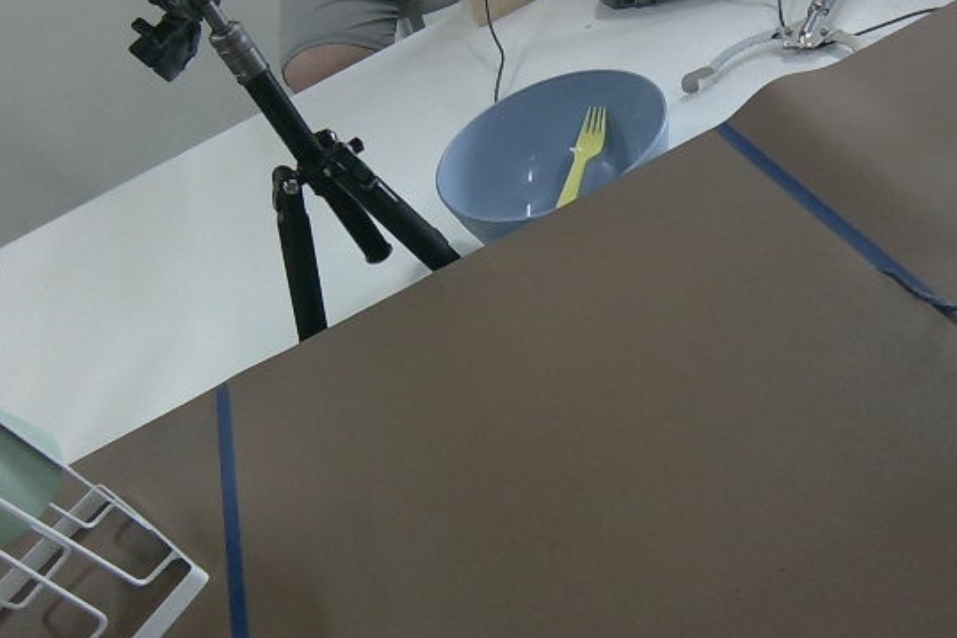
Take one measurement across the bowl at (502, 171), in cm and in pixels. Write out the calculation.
Physical span ≈ 19.4 cm
Edge pixels: (441, 199), (656, 88)
Span in the image = √((656 - 441)² + (199 - 88)²) = 242 px
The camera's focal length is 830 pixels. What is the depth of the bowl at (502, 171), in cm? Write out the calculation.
Distance from the camera = focal length × physical span / span in the image = 830 × 19.4 / 242 = 66.5 cm
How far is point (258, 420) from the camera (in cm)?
54.5
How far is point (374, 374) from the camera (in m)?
0.536
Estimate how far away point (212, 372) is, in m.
0.767
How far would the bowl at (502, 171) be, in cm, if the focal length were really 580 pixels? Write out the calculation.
Distance from the camera = focal length × physical span / span in the image = 580 × 19.4 / 242 = 46.5 cm
